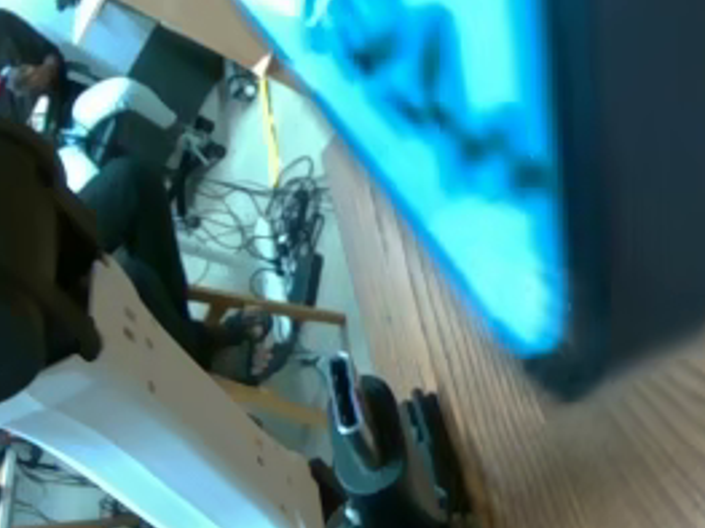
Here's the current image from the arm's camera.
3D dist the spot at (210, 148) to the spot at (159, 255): 1658 millimetres
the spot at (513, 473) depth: 550 millimetres
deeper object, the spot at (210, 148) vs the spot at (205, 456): the spot at (210, 148)
